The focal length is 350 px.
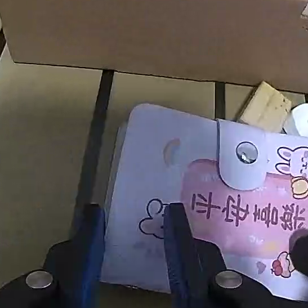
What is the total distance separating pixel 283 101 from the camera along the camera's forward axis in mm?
172

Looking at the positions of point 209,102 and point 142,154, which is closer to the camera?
point 142,154

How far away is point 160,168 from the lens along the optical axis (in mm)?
135

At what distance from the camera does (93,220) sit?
0.107 m

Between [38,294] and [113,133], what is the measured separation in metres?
0.092

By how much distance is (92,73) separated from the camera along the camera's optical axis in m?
0.163

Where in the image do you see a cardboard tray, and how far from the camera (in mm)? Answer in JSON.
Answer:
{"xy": [192, 26], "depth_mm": 136}

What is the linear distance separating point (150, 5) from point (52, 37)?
46 millimetres

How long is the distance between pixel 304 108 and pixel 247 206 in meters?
0.073

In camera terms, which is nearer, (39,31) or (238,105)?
(39,31)

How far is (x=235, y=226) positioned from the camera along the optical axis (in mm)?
133

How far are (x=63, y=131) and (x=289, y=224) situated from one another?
106 mm

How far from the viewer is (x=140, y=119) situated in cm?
14.2

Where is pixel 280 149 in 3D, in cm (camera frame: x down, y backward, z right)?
(-0.1, -14.6, 5.6)

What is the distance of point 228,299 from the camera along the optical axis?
3.03 inches

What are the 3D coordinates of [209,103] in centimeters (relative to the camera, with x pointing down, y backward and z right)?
(-2.5, -17.2, 2.8)

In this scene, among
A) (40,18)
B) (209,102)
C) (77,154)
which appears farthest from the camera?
(209,102)

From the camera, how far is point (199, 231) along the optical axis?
13.0cm
